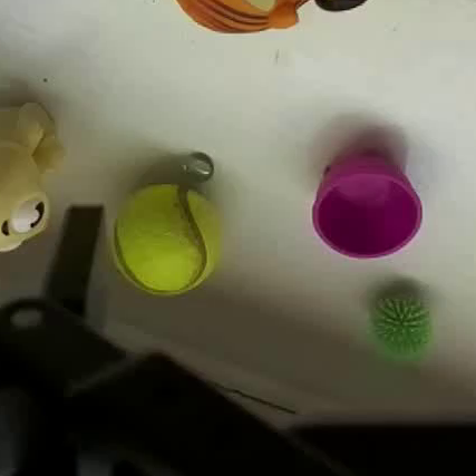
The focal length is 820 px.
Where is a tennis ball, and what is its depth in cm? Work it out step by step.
Pixel: (165, 238)
Opposite edges: (166, 183), (166, 295)
Span in pixels = 295 - 183 = 112 px
Real span ≈ 6.4 cm
Distance = focal length · real span / span in pixels = 820 · 6.4 / 112 = 46.9 cm
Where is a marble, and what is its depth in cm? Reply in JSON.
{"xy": [196, 167], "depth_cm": 49.1}
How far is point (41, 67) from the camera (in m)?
0.47
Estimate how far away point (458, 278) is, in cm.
50.8
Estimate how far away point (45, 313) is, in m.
0.12
